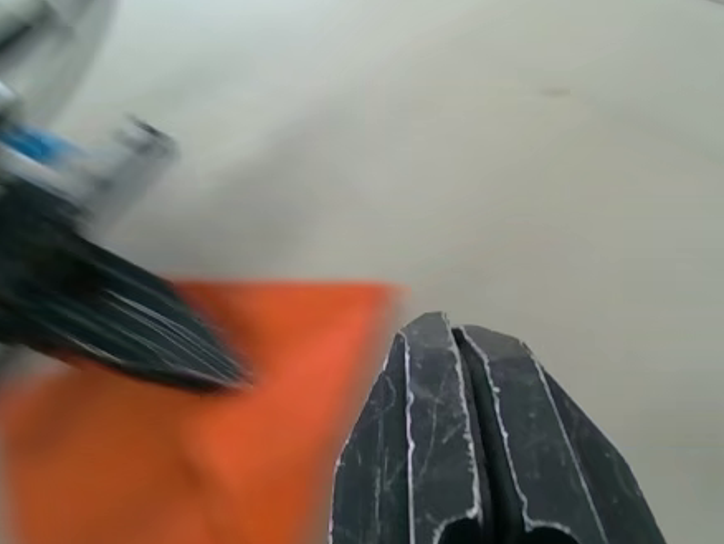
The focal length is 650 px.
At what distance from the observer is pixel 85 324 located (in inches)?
7.23

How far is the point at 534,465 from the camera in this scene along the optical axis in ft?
0.20

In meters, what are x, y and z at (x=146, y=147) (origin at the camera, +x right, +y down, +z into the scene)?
(-0.071, -0.041, 0.218)

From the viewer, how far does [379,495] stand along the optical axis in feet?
0.20

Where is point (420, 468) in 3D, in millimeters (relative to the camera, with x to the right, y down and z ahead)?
(6, 19, 62)

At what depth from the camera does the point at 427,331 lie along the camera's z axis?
89 mm

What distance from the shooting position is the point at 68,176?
0.684 ft

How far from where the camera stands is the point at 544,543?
57mm

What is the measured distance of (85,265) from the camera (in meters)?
0.19

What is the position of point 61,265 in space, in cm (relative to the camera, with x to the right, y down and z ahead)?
(-8.5, -0.2, 18.9)

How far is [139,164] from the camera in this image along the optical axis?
0.709 ft

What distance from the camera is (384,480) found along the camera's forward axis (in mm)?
63
